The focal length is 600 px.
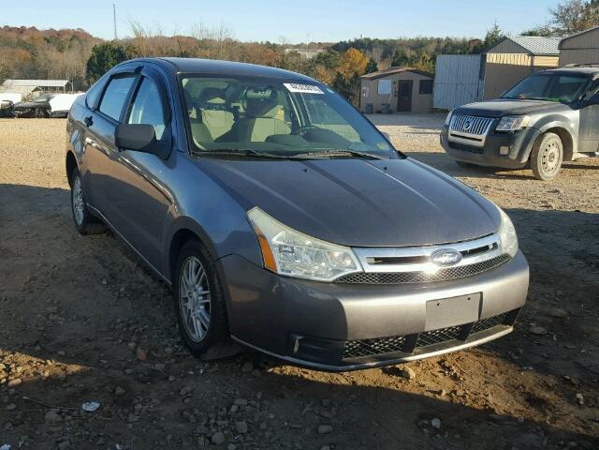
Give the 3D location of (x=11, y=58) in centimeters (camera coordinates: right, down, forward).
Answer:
(-3617, -2088, 7581)

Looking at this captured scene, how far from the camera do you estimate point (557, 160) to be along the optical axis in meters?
10.2

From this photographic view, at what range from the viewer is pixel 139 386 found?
3.22 meters

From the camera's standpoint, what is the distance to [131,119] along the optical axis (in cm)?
461

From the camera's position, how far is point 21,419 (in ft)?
9.48

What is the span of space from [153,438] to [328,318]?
3.22ft

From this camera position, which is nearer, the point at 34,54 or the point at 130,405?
the point at 130,405

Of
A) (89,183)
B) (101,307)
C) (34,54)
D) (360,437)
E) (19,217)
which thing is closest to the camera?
(360,437)

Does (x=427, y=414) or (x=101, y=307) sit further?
(x=101, y=307)

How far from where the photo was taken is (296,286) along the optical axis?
2.85m

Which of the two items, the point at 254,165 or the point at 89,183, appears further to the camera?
the point at 89,183

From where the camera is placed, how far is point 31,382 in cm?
322

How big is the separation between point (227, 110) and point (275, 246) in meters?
1.56

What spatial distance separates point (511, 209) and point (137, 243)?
499 centimetres

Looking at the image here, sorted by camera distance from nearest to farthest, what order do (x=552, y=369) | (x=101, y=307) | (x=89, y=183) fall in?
(x=552, y=369), (x=101, y=307), (x=89, y=183)

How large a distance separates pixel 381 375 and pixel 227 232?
3.95ft

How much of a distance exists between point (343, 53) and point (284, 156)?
195 feet

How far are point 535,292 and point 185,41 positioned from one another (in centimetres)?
3984

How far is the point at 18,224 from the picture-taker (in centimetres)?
631

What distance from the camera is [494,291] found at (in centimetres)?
313

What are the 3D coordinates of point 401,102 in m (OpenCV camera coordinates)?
(6.62, -7.89, 38.97)

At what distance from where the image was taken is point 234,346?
336 centimetres

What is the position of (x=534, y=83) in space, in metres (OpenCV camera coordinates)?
(4.42, -2.65, 11.34)
